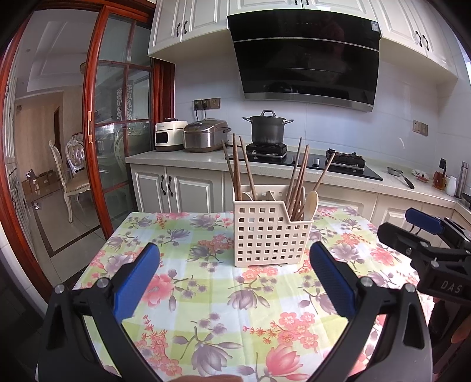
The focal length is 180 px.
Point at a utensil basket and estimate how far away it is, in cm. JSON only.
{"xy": [265, 235], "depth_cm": 31.5}
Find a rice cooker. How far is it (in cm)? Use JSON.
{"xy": [169, 132], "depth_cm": 118.4}
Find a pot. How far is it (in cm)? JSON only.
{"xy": [267, 127], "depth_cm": 93.0}
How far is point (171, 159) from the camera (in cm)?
96.6
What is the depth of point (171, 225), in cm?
49.0
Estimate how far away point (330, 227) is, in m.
0.480
